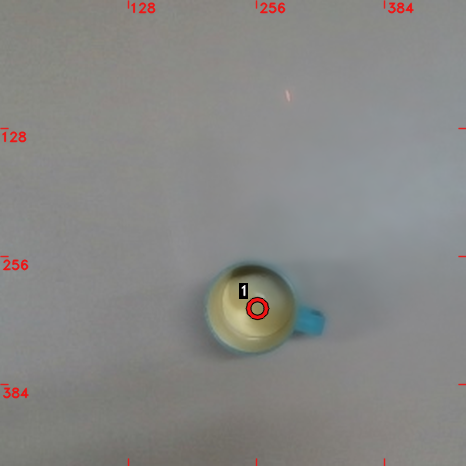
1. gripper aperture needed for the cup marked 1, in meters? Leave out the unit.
0.092
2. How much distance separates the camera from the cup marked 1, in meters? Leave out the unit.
0.621
